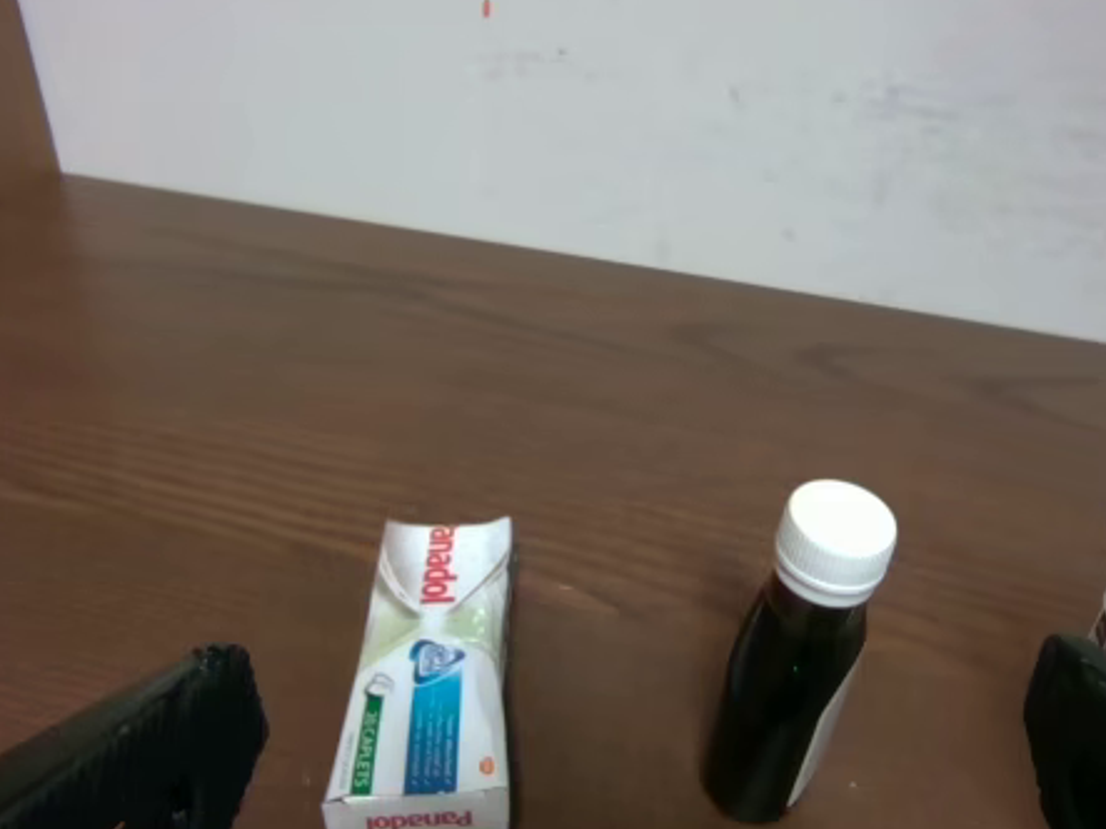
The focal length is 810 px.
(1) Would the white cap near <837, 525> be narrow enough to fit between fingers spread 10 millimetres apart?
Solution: No.
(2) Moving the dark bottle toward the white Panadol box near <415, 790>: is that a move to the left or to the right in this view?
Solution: left
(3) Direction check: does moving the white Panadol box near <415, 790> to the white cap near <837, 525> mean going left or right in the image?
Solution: right
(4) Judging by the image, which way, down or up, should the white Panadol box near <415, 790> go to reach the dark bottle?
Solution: up
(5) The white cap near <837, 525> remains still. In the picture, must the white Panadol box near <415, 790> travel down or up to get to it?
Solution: up
